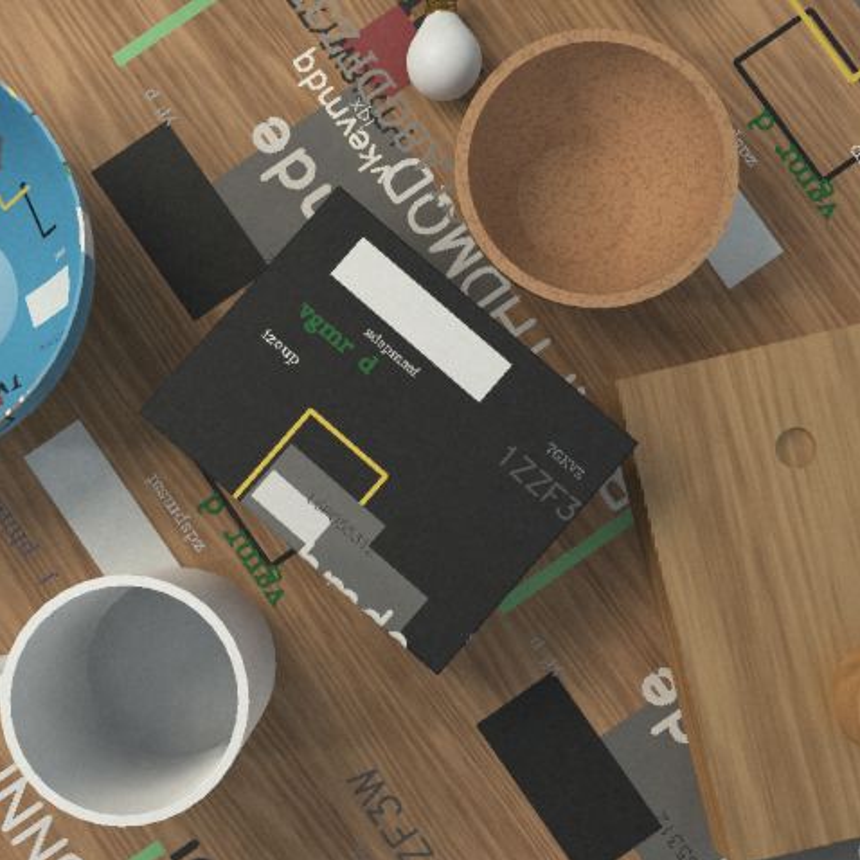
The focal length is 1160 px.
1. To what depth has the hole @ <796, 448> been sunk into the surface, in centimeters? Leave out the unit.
0.4
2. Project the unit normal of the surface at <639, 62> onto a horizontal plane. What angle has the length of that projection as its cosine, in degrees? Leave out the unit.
11
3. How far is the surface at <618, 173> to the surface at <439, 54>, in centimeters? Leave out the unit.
7.8
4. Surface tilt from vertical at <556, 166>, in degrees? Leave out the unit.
90
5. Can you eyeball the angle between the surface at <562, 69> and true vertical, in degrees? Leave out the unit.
20
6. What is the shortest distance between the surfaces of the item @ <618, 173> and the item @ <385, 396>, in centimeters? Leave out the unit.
1.5
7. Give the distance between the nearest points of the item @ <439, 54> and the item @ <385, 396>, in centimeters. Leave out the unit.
5.5
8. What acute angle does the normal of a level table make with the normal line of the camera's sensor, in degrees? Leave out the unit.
6
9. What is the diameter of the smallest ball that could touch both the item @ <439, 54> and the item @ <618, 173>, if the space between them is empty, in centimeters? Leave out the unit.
1.7
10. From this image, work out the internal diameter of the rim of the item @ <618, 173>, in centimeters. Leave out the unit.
8.5
